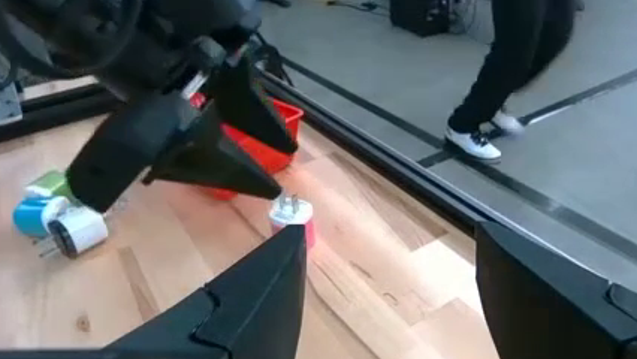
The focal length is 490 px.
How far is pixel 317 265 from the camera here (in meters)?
0.380

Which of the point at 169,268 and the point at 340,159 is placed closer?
the point at 169,268

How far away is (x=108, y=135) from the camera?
225 mm

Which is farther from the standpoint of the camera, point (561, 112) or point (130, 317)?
point (561, 112)

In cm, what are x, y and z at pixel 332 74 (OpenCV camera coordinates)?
(9.1, -64.4, 296.4)

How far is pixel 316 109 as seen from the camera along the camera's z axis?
0.575 m

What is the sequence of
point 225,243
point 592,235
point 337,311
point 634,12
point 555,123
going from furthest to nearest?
1. point 634,12
2. point 555,123
3. point 592,235
4. point 225,243
5. point 337,311

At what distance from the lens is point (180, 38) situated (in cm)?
27.7

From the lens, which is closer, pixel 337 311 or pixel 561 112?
pixel 337 311

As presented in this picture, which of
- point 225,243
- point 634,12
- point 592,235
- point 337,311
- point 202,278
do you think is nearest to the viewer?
point 337,311

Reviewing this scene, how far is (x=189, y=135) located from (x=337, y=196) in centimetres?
21.6

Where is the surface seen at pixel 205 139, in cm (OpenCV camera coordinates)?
(-6.2, -2.2, 27.5)

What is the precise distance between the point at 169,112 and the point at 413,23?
340.4 centimetres

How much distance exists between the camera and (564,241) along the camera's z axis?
5.185 feet

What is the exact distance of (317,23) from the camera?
387.3 cm

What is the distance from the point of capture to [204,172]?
0.296m

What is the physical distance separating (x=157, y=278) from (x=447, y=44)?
3.184 metres

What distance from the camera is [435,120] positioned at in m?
2.355

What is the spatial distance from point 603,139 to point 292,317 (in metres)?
2.366

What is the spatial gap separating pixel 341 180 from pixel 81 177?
272 millimetres

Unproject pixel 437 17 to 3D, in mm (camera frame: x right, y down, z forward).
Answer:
(830, -1130, 3314)

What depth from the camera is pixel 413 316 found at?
33.0 centimetres
